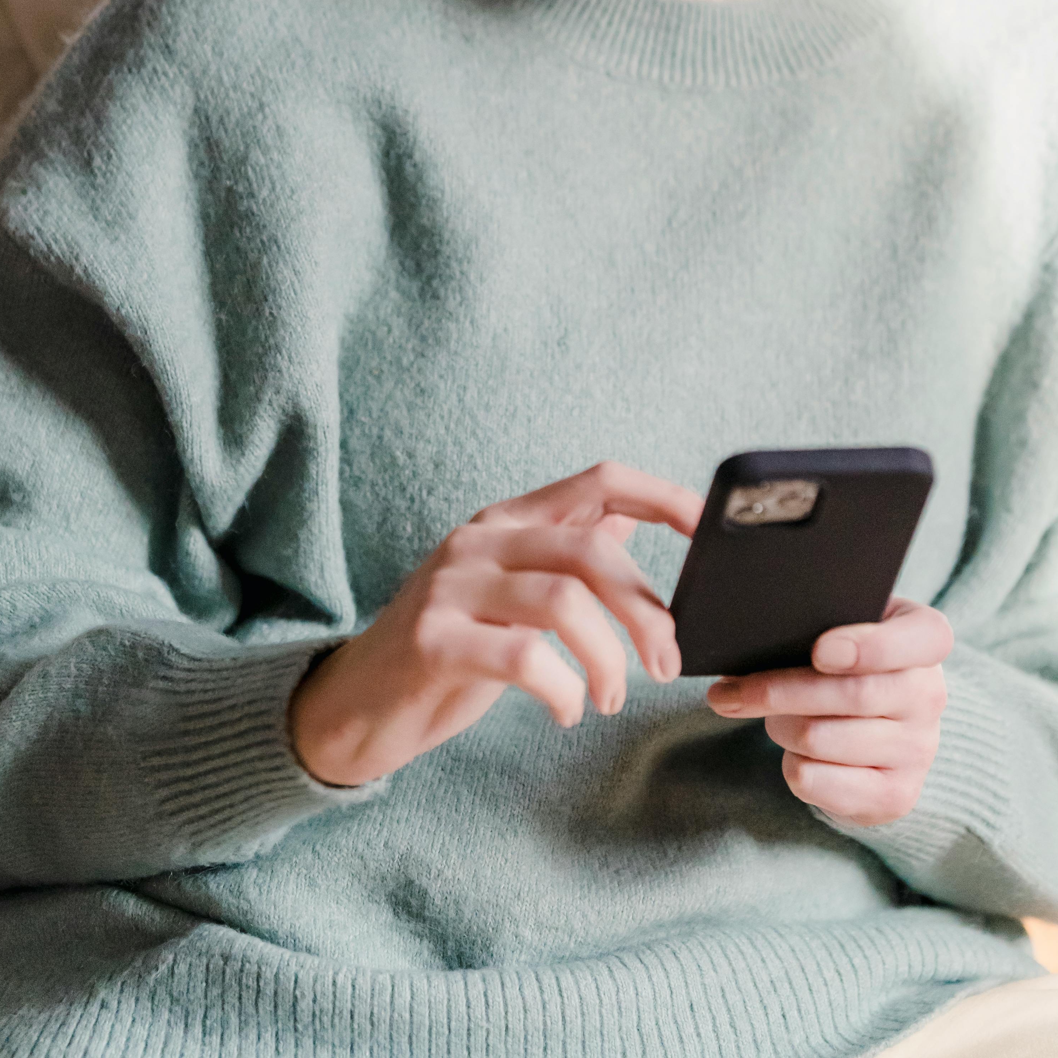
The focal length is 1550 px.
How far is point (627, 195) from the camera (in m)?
0.80
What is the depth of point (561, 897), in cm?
70.9
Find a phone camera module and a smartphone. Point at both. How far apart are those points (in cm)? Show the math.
Phone camera module: at (771, 502), depth ≈ 53.9 cm
Smartphone: at (795, 553), depth ≈ 56.2 cm
Difference in the image plane ≈ 2.2 cm
Depth difference = 56.2 - 53.9 = 2.3 cm
Total distance = √(difference in the image plane² + depth difference²) = √(2.2² + 2.3²) = 3.2 cm
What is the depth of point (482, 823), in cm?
72.0
